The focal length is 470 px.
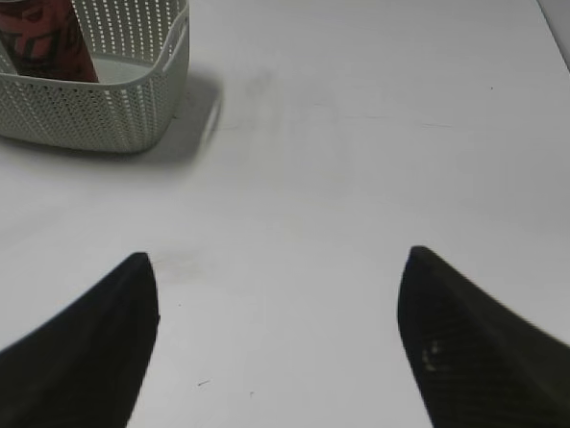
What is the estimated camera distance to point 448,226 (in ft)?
1.231

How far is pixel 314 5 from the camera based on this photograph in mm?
558

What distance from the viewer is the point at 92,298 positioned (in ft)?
0.305

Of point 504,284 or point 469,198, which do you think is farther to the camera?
point 469,198

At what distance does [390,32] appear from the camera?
0.528 metres

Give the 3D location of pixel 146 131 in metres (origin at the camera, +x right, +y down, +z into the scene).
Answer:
(-0.112, -0.067, 0.381)

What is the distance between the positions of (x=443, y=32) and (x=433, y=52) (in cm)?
4.2

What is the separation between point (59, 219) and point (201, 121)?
14.9 centimetres

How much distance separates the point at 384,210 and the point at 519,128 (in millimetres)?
170

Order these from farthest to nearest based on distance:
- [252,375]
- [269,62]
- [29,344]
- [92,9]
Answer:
1. [269,62]
2. [92,9]
3. [252,375]
4. [29,344]

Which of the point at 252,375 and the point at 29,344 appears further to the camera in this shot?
the point at 252,375

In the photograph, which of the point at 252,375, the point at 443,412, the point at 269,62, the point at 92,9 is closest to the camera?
the point at 443,412

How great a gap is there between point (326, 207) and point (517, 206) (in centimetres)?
15.6

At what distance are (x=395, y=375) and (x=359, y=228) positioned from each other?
112mm

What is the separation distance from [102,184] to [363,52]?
11.92 inches

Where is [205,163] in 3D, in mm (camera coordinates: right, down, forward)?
(-69, -44, 407)

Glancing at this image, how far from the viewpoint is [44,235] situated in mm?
362

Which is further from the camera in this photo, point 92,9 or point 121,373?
point 92,9

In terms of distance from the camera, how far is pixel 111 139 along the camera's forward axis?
1.248 feet

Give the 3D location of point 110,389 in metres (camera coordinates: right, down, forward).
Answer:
(-0.033, 0.033, 0.091)

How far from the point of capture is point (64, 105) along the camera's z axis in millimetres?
338

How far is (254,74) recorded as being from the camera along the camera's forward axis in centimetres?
48.0

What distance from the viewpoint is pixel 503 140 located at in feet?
1.414
